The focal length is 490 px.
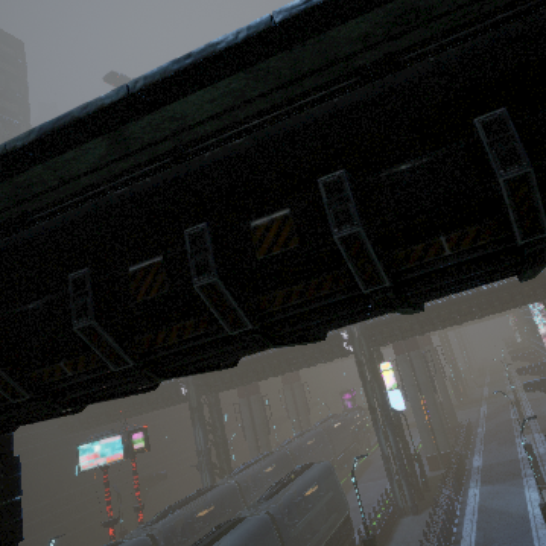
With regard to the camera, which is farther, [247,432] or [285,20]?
[247,432]

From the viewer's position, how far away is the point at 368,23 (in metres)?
3.49

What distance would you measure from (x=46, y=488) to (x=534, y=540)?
114ft

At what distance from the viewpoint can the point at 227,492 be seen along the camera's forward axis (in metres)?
33.2

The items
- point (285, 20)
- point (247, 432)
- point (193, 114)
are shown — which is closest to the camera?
point (285, 20)

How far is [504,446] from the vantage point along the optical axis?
41.9m

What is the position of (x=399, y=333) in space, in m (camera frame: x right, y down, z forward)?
(8.57, 3.85, 32.97)

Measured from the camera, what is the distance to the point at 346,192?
12.7 ft

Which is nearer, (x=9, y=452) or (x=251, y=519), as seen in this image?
(x=9, y=452)

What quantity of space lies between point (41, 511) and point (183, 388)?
13.5m

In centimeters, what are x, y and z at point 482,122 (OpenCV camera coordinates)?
(161, -115, 346)

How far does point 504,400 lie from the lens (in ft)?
210

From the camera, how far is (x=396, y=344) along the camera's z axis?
42.6 m

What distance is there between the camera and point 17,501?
9262 mm

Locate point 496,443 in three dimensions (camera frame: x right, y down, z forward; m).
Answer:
(19.63, 14.46, 43.65)

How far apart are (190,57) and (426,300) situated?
3692 mm

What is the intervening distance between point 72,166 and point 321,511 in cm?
2761

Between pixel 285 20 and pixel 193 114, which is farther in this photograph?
pixel 193 114

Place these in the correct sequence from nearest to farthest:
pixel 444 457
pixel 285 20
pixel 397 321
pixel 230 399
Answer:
pixel 285 20 → pixel 397 321 → pixel 444 457 → pixel 230 399

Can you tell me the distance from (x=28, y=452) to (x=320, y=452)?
78.5 feet

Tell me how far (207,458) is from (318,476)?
37.1ft

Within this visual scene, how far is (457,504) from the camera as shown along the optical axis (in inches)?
1235

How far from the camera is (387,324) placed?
3339 centimetres
